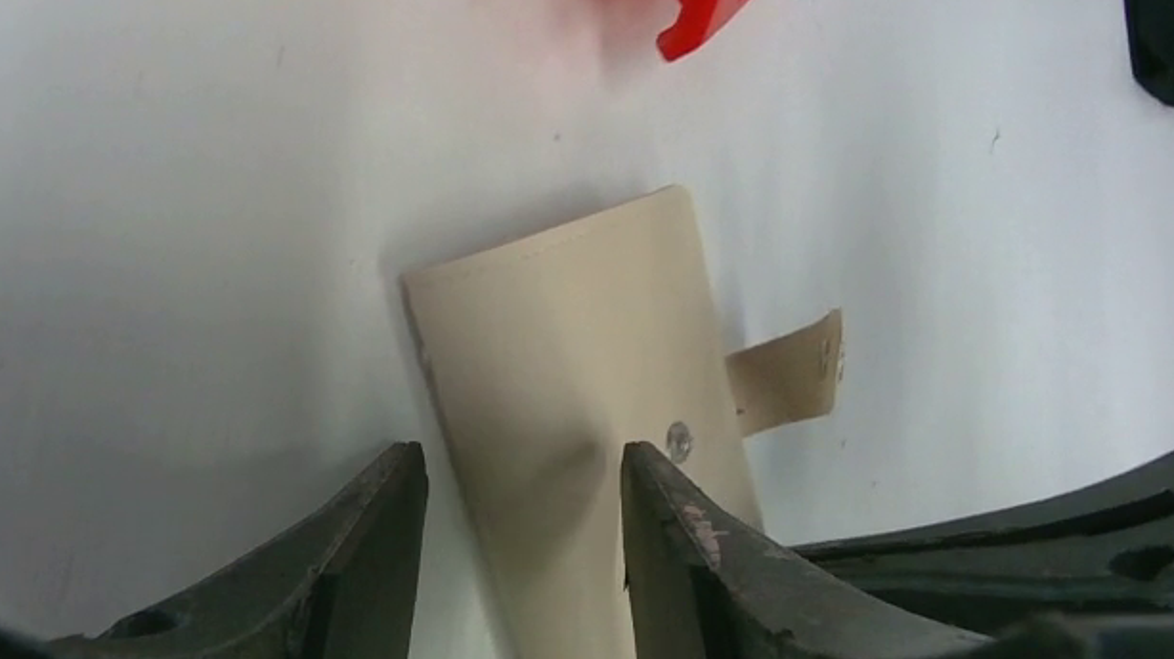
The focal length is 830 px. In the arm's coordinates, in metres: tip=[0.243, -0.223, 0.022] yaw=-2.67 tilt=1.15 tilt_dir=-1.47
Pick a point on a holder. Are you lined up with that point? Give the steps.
Holder: pixel (568, 339)
Where the gripper would land if it went straight down: (504, 463)
Offset right in the image ~ 0.009 m
Offset up in the image ~ 0.024 m
Image right, in the arm's axes = (cos(yaw), sin(yaw)) = (cos(-2.67), sin(-2.67)) = (-0.891, -0.454)
Image up, in the arm's axes = (-sin(yaw), cos(yaw)) = (0.454, -0.891)
Move = offset right * image right + offset up * image up = 0.009 * (-0.891, -0.454) + 0.024 * (0.454, -0.891) = (0.003, -0.025) m
Target = tip + move = (0.243, -0.223) + (0.003, -0.025) = (0.246, -0.248) m
Length of the move = sqrt(0.003**2 + (-0.025)**2) = 0.025 m
Lined up (within 0.02 m)? 0.025 >= 0.02, so no
